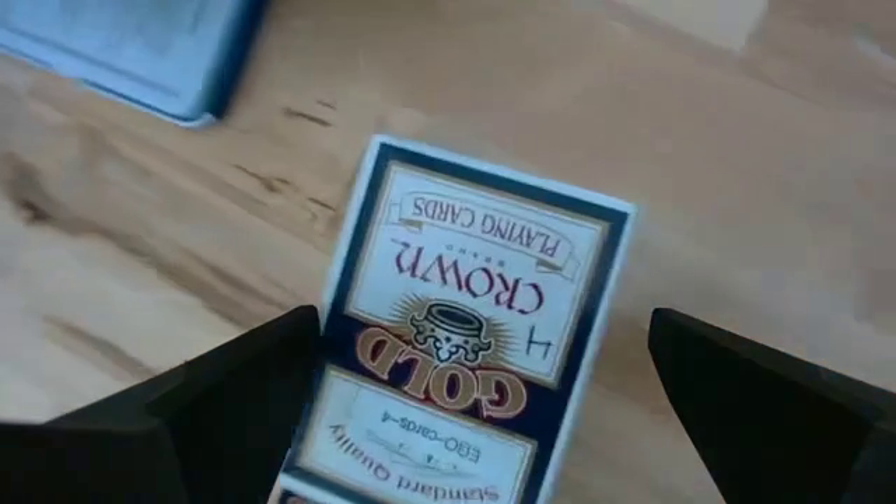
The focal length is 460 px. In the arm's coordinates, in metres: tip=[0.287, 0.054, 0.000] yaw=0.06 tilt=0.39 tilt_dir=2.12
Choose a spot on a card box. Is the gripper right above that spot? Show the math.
Card box: at (455, 366)
Spot straight below the gripper: (488, 329)
Error right in the image ≈ -0.005 m
Error up in the image ≈ -0.006 m
Image right, in the arm's axes = (cos(yaw), sin(yaw)) = (cos(0.06), sin(0.06)) = (0.998, 0.060)
Image up, in the arm's axes = (-sin(yaw), cos(yaw)) = (-0.060, 0.998)
Move = error right × image right + error up × image up = -0.005 × (0.998, 0.060) + (-0.006) × (-0.060, 0.998) = (-0.005, -0.006) m
Target = tip + move = (0.287, 0.054) + (-0.005, -0.006) = (0.282, 0.048) m
Distance to move = √((-0.005)² + (-0.006)²) = 0.008 m
Lined up (within 0.02 m)? 0.008 < 0.02, so yes
